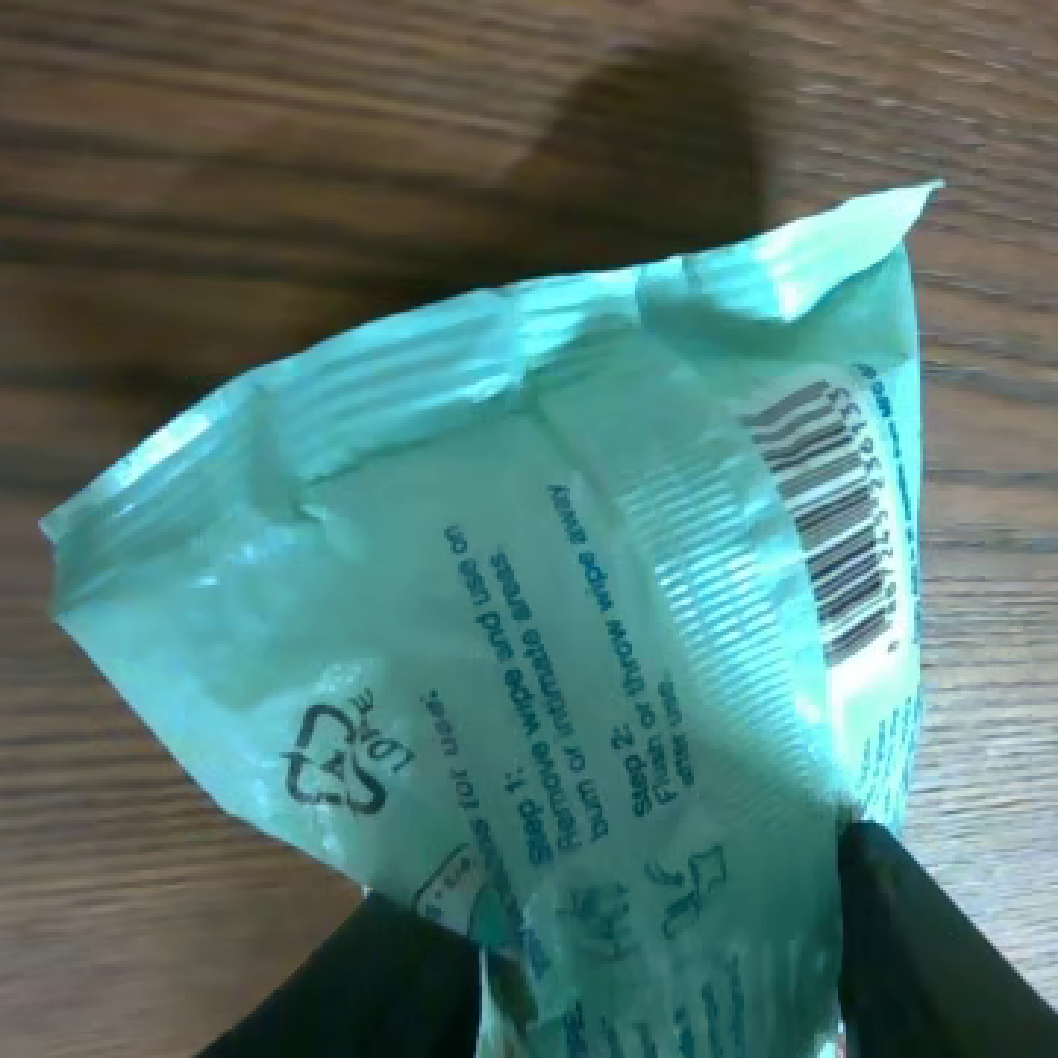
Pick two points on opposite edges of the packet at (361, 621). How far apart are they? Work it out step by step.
Actual size ≈ 7.0 cm
Opposite edges: (60, 621), (915, 621)
Size in pixels = 915 - 60 = 855 px
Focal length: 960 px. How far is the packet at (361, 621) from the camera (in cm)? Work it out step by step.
Depth = focal length · actual size / size in pixels = 960 · 7.0 / 855 = 7.9 cm
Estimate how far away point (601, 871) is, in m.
0.074
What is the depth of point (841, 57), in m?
0.099
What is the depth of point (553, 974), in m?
0.074
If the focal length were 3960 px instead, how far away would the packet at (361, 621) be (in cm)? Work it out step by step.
Depth = focal length · actual size / size in pixels = 3960 · 7.0 / 855 = 32.4 cm
